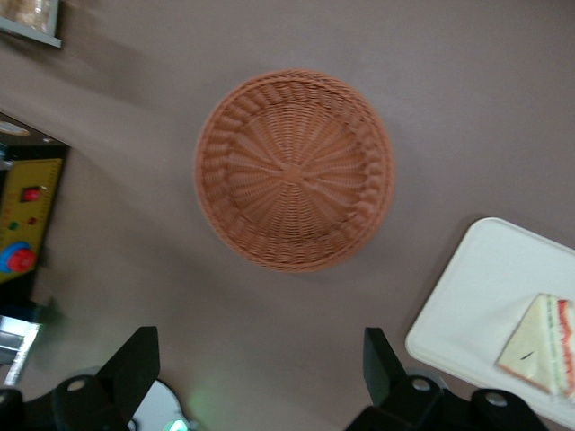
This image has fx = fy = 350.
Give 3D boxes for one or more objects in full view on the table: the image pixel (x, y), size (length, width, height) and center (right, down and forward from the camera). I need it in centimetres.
brown wicker basket: [295, 171]; [28.1, 28.1, 6.0]; [0.7, -6.1, 53.0] cm

